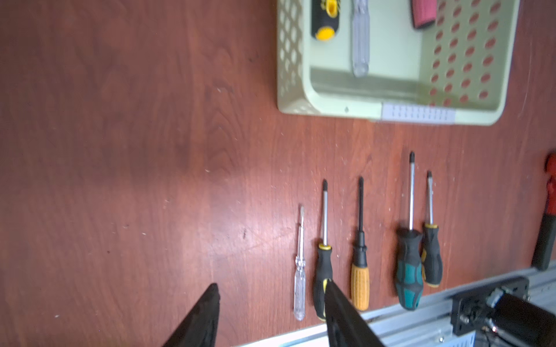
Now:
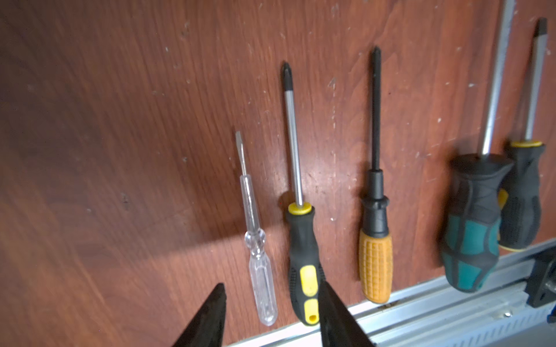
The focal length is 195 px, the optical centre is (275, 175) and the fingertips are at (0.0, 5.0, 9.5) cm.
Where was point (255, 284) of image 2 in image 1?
[296, 290]
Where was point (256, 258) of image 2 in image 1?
[299, 272]
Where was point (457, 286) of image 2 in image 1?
[405, 306]
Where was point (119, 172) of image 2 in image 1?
[246, 219]
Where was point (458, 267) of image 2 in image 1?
[404, 292]
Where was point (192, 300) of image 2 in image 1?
[258, 298]
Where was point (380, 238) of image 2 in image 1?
[362, 268]
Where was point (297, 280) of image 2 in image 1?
[320, 287]
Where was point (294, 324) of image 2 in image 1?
[311, 327]
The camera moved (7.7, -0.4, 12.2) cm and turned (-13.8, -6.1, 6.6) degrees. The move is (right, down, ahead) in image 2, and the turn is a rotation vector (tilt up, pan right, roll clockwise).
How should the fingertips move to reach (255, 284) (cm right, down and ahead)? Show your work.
In image 1: (296, 290)
Lens distortion: small
Corrected for the turn = (296, 290) rotated by (13.8, 6.1, -6.6) degrees = (324, 231)
Parallax in x = 324 − 255 = 69 px
Pixels from centre = 324 − 275 = 49 px
Depth = (focal length × move right − pixels from centre × move ahead) / parallax = (195 × 7.7 − 49 × 12.2) / 69 = (1501.5 − 597.8) / 69 = 903.7 / 69 = 13.1 cm
Right of the camera ≈ -1.3 cm
Down from the camera ≈ 6.9 cm
From the fingertips = (right, down, depth) − fingertips = (-1.3, 6.9, 13.1) − (0.0, 5.0, 9.5) = (-1.3, 1.9, 3.6) cm
Between the fingers? no
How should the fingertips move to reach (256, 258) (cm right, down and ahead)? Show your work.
In image 1: (299, 272)
Lens distortion: small
Corrected for the turn = (299, 272) rotated by (13.8, 6.1, -6.6) degrees = (325, 216)
Parallax in x = 325 − 256 = 69 px
Pixels from centre = 325 − 275 = 50 px
Depth = (focal length × move right − pixels from centre × move ahead) / parallax = (195 × 7.7 − 50 × 12.2) / 69 = (1501.5 − 610) / 69 = 891.5 / 69 = 12.9 cm
Right of the camera ≈ -1.2 cm
Down from the camera ≈ 5.2 cm
From the fingertips = (right, down, depth) − fingertips = (-1.2, 5.2, 12.9) − (0.0, 5.0, 9.5) = (-1.2, 0.2, 3.4) cm
Between the fingers? no
